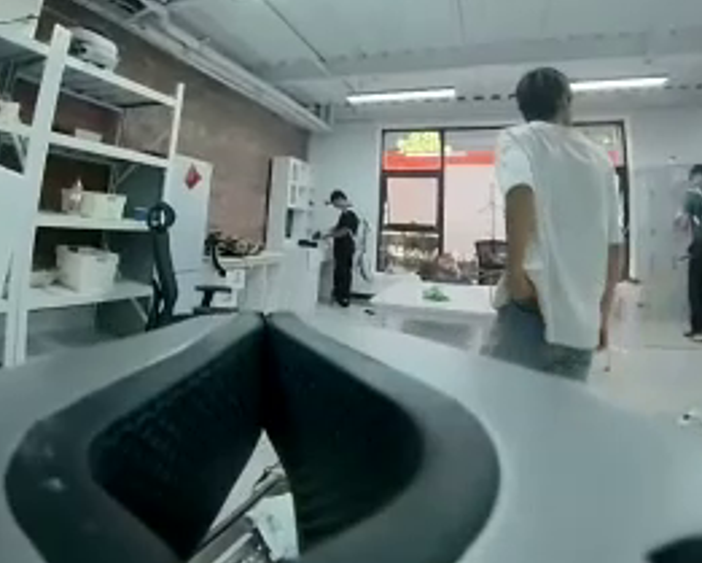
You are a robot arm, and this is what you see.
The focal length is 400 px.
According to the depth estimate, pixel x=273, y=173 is 5.0 metres from the camera.
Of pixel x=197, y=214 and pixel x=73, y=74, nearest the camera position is pixel x=73, y=74.
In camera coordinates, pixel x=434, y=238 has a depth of 5.4 metres.
